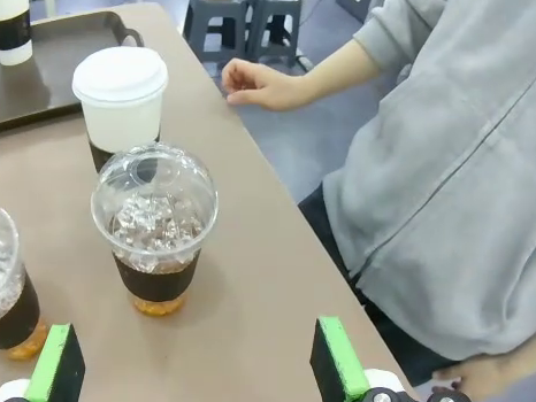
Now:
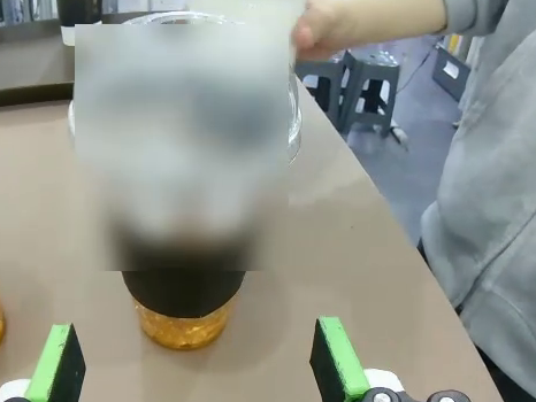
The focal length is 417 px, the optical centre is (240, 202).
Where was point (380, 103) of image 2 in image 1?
[284, 34]
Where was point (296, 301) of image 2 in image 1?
[225, 271]
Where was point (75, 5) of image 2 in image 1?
[7, 30]
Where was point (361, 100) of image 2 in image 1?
[267, 32]
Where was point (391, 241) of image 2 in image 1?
[286, 217]
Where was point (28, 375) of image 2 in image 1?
hidden
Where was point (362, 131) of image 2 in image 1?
[270, 63]
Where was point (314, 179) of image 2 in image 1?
[227, 174]
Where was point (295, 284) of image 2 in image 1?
[223, 259]
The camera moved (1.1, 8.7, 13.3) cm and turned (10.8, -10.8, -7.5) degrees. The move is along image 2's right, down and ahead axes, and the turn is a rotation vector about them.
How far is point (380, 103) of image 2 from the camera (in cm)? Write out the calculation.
Same point in image 1: (284, 34)
Lens distortion: too large to triangulate
Depth by eye ≈ 233.3 cm
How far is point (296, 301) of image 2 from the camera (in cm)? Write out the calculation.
Same point in image 1: (225, 271)
Lens distortion: small
Corrected for the turn = (225, 271) rotated by (-10.8, 10.8, 7.5) degrees = (290, 359)
Parallax in y = 359 − 301 = 58 px
Pixels from centre = 359 − 202 = 157 px
Depth = (focal length × move down − pixels from centre × move ahead) / parallax = (417 × 8.7 − 157 × 13.3) / 58 = (3627.9 − 2088.1) / 58 = 1539.8 / 58 = 26.5 cm
